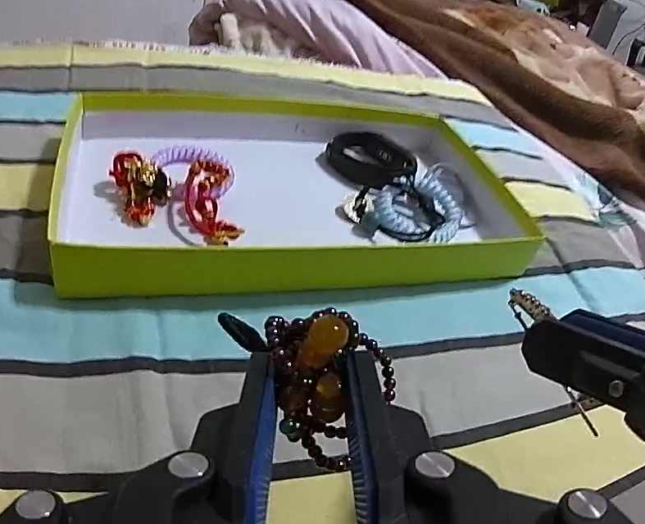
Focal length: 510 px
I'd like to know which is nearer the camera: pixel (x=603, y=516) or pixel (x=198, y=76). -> Pixel (x=603, y=516).
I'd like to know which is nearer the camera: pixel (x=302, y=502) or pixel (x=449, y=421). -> Pixel (x=302, y=502).
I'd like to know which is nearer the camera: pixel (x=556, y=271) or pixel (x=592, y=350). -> Pixel (x=592, y=350).
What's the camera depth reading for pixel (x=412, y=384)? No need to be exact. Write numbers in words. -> Twenty-three centimetres.
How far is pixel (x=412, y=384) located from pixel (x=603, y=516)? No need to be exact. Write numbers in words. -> Seventeen centimetres.
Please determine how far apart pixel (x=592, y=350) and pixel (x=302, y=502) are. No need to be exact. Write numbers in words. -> Twelve centimetres.
